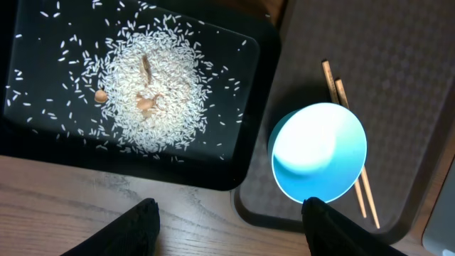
Prompt: How far sideways must you move the gripper to be aligned with the bowl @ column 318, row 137? Tell me briefly.
Response: Maybe 0.118 m right.

Prompt: In which lateral direction, left or right, does the black tray @ column 209, row 173 sit relative to the gripper? Tell me briefly.
Response: The black tray @ column 209, row 173? left.

Prompt: how far do I still have to push forward to be even with the bowl
Tell me briefly.
Response: About 0.198 m along the axis.

